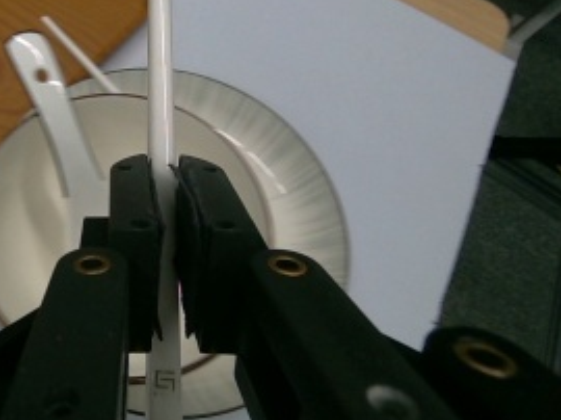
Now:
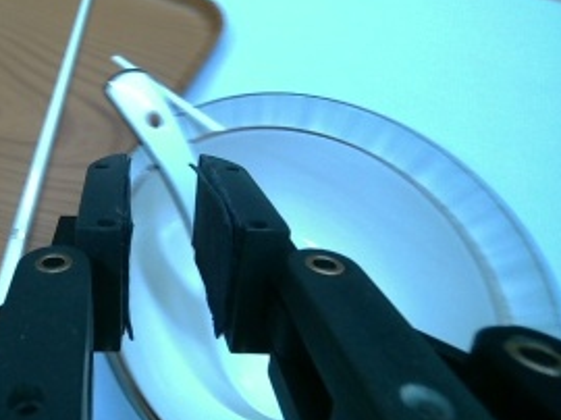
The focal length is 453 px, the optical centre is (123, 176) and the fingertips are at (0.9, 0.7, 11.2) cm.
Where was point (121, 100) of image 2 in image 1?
[17, 54]
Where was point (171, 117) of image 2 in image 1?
[58, 75]
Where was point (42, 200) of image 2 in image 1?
out of view
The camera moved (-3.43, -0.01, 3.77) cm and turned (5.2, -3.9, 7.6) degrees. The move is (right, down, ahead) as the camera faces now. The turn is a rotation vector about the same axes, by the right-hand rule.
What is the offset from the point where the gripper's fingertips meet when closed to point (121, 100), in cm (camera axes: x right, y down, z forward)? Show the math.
Same point in image 1: (17, 54)
Lens distortion: small
Without the rotation = (17, 54) rotated by (-5.2, 3.9, -7.6) degrees = (39, 111)
Parallax in x = 39 − 121 = -82 px
Pixels from centre = 39 − 123 = -84 px
Depth = (focal length × move right − pixels from centre × move ahead) ÷ parallax = (453 × (-3.43) − (-84) × 3.77) ÷ (-82) = (-1553.79 − (-316.68)) ÷ (-82) = -1237.11 ÷ (-82) = 15.1 cm
Right of the camera = (x − centre x) × depth ÷ focal length = (121 − 123) × 15.1 ÷ 453 = -0.1 cm
Down from the camera = (y − centre y) × depth ÷ focal length = (100 − 176) × 15.1 ÷ 453 = -2.5 cm
From the fingertips = (right, down, depth) − fingertips = (-0.1, -2.5, 15.1) − (0.9, 0.7, 11.2) = (-1.0, -3.2, 3.9) cm
Would the fingertips close on that exact spot? no
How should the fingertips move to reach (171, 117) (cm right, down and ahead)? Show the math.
Same point in image 1: (58, 75)
Lens distortion: small
Without the rotation = (58, 75) rotated by (-5.2, 3.9, -7.6) degrees = (80, 125)
Parallax in x = 80 − 171 = -91 px
Pixels from centre = 80 − 123 = -43 px
Depth = (focal length × move right − pixels from centre × move ahead) ÷ parallax = (453 × (-3.43) − (-43) × 3.77) ÷ (-91) = (-1553.79 − (-162.11)) ÷ (-91) = -1391.68 ÷ (-91) = 15.3 cm
Right of the camera = (x − centre x) × depth ÷ focal length = (171 − 123) × 15.3 ÷ 453 = 1.6 cm
Down from the camera = (y − centre y) × depth ÷ focal length = (117 − 176) × 15.3 ÷ 453 = -2.0 cm
From the fingertips = (right, down, depth) − fingertips = (1.6, -2.0, 15.3) − (0.9, 0.7, 11.2) = (0.7, -2.7, 4.1) cm
Would the fingertips close on that exact spot? no
